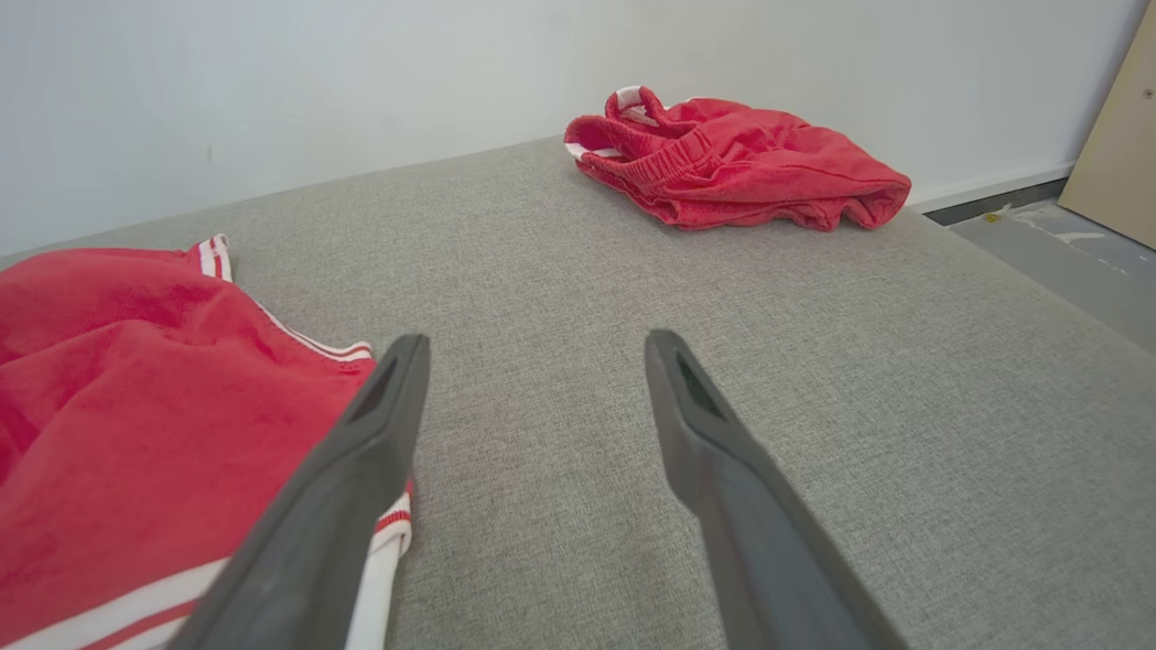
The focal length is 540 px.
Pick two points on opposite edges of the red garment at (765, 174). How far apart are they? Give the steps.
Actual size ≈ 20.6 cm
Endpoints: (565, 142), (905, 197)
Size in the image = sqrt((905 - 565)^2 + (197 - 142)^2) = 344 px
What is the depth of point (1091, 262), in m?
0.814
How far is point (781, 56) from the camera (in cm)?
64.5
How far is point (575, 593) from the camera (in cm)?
16.5
